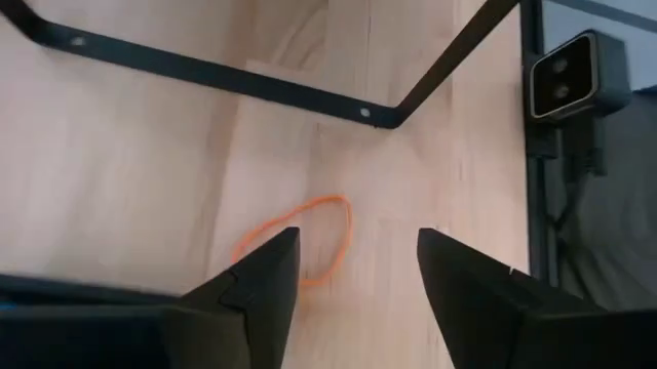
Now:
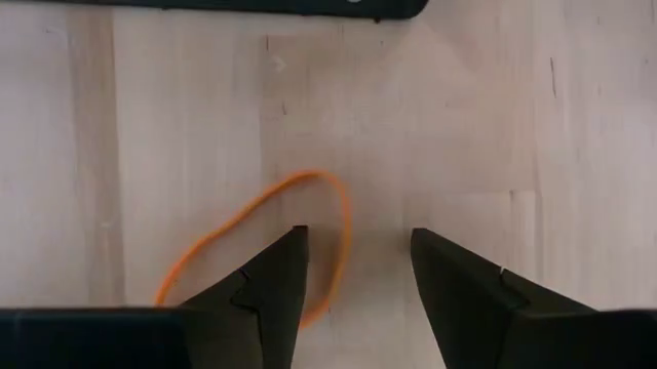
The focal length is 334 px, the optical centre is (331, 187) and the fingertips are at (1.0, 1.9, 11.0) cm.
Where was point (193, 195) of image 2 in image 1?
[264, 200]
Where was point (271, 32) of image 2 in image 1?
[320, 121]
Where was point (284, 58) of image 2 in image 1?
[326, 136]
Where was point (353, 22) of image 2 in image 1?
[363, 125]
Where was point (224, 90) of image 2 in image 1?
[291, 149]
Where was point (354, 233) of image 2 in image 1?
[353, 231]
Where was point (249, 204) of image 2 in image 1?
[296, 209]
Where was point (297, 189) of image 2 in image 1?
[323, 205]
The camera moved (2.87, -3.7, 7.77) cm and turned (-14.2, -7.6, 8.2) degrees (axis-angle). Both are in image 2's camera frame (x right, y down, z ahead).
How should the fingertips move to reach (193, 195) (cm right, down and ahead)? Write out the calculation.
In image 1: (264, 200)
Lens distortion: small
Corrected for the turn = (264, 200) rotated by (14.2, 7.6, -8.2) degrees = (305, 123)
Disparity in x = 305 - 193 = 112 px
Pixels from centre = 305 - 331 = -26 px
Depth = (focal length * move right - pixels from centre * move ahead) / disparity = (334 * 2.87 - (-26) * 7.77) / 112 = (958.58 - (-202.02)) / 112 = 1160.6 / 112 = 10.4 cm
Right of the camera = (x - centre x) * depth / focal length = (193 - 331) * 10.4 / 334 = -4.3 cm
Down from the camera = (y - centre y) * depth / focal length = (195 - 187) * 10.4 / 334 = 0.2 cm
From the fingertips = (right, down, depth) - fingertips = (-4.3, 0.2, 10.4) - (1.0, 1.9, 11.0) = (-5.3, -1.7, -0.6) cm
If I closed now, would that point be between the fingertips? no
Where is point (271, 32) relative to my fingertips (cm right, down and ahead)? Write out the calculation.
In image 1: (320, 121)
Lens distortion: small
Corrected for the turn = (320, 121) rotated by (14.2, 7.6, -8.2) degrees = (349, 28)
Disparity in x = 349 - 271 = 78 px
Pixels from centre = 349 - 331 = 18 px
Depth = (focal length * move right - pixels from centre * move ahead) / disparity = (334 * 2.87 - 18 * 7.77) / 78 = (958.58 - 139.86) / 78 = 818.72 / 78 = 10.5 cm
Right of the camera = (x - centre x) * depth / focal length = (271 - 331) * 10.5 / 334 = -1.9 cm
Down from the camera = (y - centre y) * depth / focal length = (32 - 187) * 10.5 / 334 = -4.9 cm
From the fingertips = (right, down, depth) - fingertips = (-1.9, -4.9, 10.5) - (1.0, 1.9, 11.0) = (-2.9, -6.8, -0.5) cm
If I closed now, would that point be between the fingertips? no
